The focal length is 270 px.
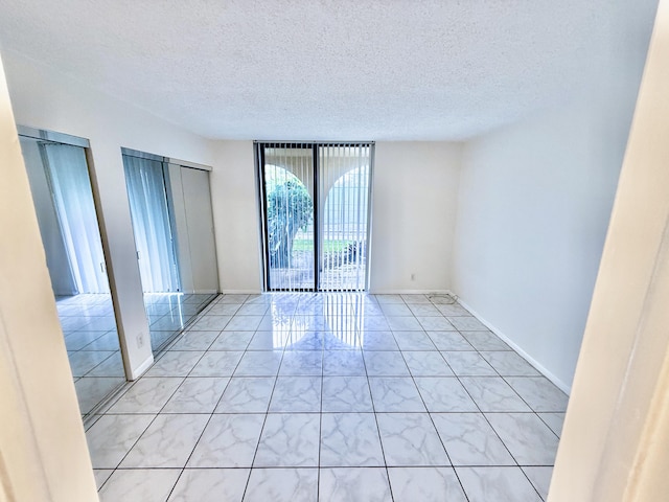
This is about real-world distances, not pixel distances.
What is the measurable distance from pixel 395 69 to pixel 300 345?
8.18 feet

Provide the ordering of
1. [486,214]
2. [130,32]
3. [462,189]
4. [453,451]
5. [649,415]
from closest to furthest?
[649,415] → [130,32] → [453,451] → [486,214] → [462,189]

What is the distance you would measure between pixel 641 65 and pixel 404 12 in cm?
148

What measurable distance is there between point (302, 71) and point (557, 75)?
1.64m

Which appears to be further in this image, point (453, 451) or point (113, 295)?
point (113, 295)

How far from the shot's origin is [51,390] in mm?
436

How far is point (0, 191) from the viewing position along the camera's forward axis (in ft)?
1.22

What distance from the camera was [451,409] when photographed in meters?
1.95

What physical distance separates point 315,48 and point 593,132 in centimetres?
198

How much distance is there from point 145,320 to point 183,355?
498mm

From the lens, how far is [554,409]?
6.35 ft

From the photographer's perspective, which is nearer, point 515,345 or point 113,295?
point 113,295

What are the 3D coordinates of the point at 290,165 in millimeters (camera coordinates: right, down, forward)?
(-650, -1246, 3896)

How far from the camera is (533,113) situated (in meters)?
2.39

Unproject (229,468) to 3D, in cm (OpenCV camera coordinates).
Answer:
(-60, 124, 153)

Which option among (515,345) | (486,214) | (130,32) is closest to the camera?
(130,32)

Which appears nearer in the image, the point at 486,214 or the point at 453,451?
the point at 453,451

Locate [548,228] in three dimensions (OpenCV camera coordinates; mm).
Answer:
(1809, -190, 2254)

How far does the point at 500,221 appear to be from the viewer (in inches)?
115

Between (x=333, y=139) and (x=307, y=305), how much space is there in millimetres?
2343

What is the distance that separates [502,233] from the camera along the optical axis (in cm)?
288

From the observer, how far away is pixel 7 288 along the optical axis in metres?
0.37

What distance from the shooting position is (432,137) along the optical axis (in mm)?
3486
